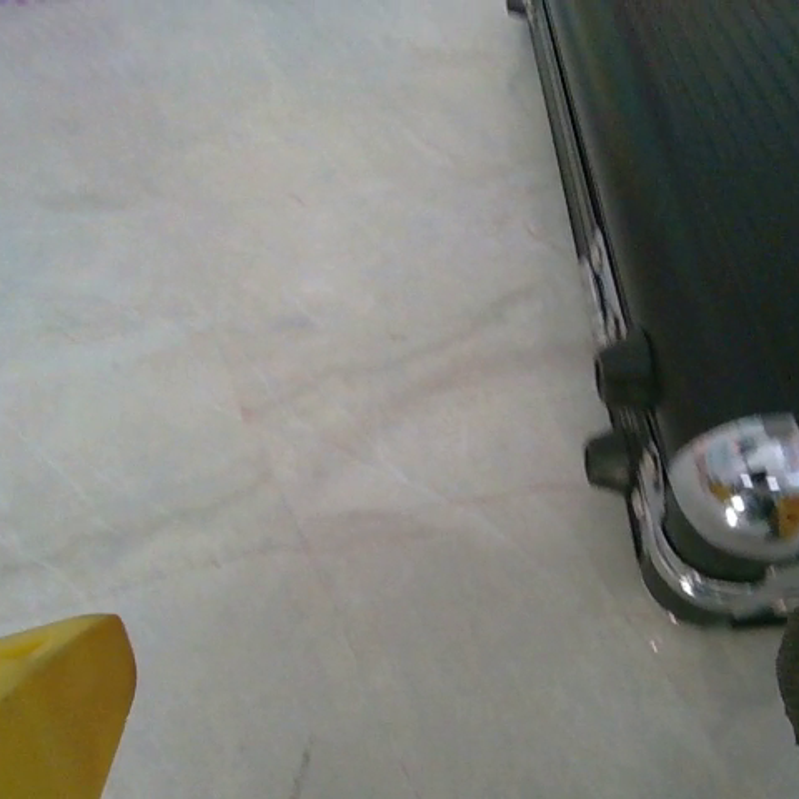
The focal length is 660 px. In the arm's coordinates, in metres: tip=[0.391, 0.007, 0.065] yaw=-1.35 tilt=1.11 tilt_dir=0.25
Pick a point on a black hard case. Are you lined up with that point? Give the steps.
Black hard case: pixel (788, 218)
Going straight down, the gripper lands at: (474, 724)
Error right in the picture ≈ 0.061 m
Error up in the picture ≈ 0.065 m
Picture right, in the arm's axes = (cos(yaw), sin(yaw)) = (cos(-1.35), sin(-1.35)) = (0.219, -0.976)
Picture up, in the arm's axes = (-sin(yaw), cos(yaw)) = (0.976, 0.219)
Move = error right × picture right + error up × picture up = 0.061 × (0.219, -0.976) + 0.065 × (0.976, 0.219) = (0.077, -0.045) m
Target = tip + move = (0.391, 0.007) + (0.077, -0.045) = (0.468, -0.038) m
Length of the move = √(0.077² + (-0.045)²) = 0.089 m
Lined up (within 0.02 m)? 0.089 ≥ 0.02, so no
